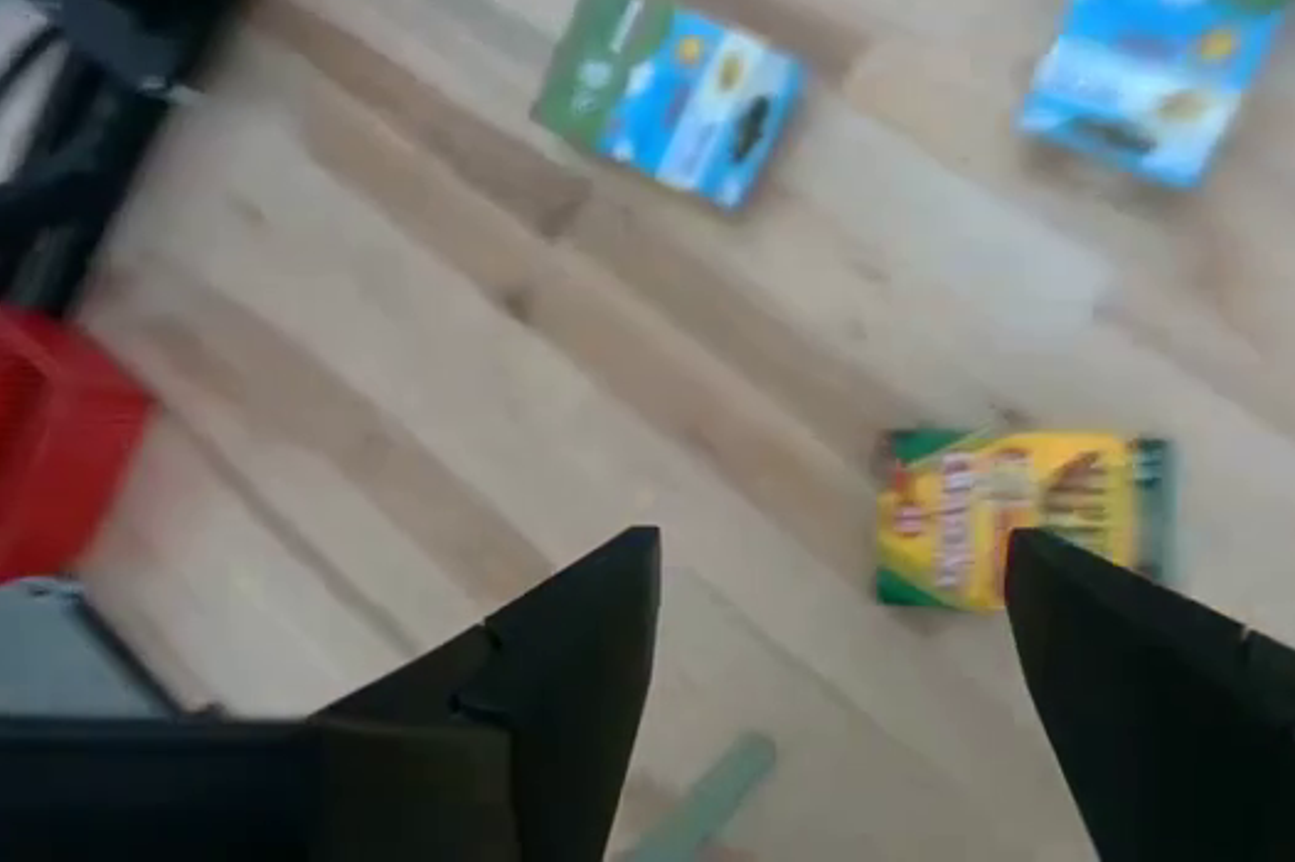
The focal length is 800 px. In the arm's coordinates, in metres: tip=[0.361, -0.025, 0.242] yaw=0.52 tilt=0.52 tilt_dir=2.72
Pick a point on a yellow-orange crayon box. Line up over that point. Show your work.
Yellow-orange crayon box: at (973, 483)
Spot straight below the gripper: (963, 496)
Offset right in the image ~ 0.004 m
Offset up in the image ~ 0.005 m
Image right, in the arm's axes = (cos(yaw), sin(yaw)) = (cos(0.52), sin(0.52)) = (0.868, 0.497)
Image up, in the arm's axes = (-sin(yaw), cos(yaw)) = (-0.497, 0.868)
Move = offset right * image right + offset up * image up = 0.004 * (0.868, 0.497) + 0.005 * (-0.497, 0.868) = (0.001, 0.006) m
Goal = tip + move = (0.361, -0.025) + (0.001, 0.006) = (0.362, -0.019) m
Length of the move = sqrt(0.001**2 + 0.006**2) = 0.006 m
Lined up before moving (within 0.02 m)? 0.006 < 0.02, so yes
